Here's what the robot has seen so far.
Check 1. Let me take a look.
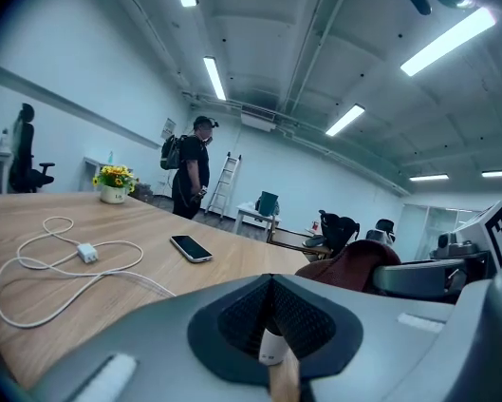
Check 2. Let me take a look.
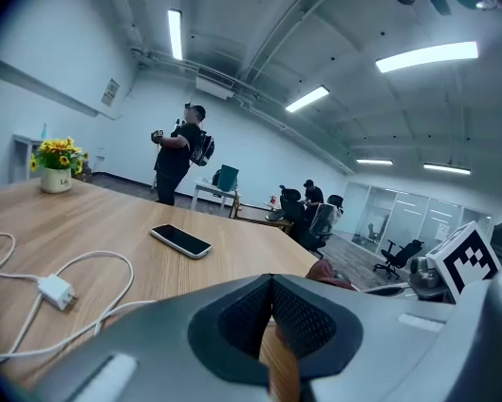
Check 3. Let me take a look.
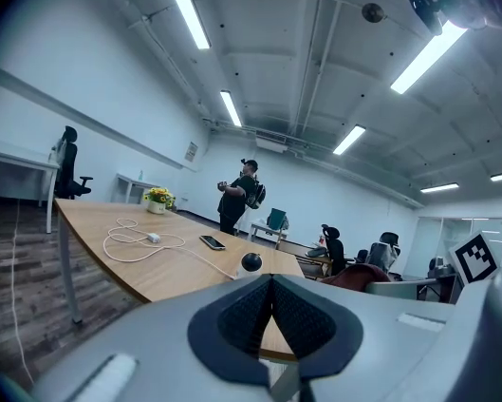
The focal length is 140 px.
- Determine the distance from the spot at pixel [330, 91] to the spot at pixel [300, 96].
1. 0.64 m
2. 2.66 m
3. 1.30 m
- 1.
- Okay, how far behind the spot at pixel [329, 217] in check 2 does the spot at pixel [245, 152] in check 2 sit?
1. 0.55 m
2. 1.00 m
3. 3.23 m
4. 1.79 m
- 4.
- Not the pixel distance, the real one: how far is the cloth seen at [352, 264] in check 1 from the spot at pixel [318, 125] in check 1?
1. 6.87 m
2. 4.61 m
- 2.
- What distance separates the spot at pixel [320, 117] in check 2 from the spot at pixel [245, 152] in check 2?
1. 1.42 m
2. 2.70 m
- 2.
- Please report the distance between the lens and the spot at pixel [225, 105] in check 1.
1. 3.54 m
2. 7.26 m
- 1.
